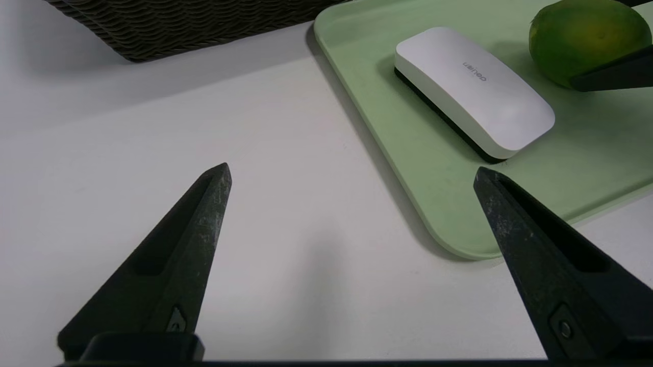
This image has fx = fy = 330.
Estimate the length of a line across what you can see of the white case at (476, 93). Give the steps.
True span ≈ 12.8 cm
Edge pixels: (415, 34), (529, 144)
Span in the image = √((529 - 415)² + (144 - 34)²) = 158 px
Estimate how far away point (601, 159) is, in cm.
25.1
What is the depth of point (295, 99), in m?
0.28
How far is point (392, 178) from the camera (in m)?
0.24
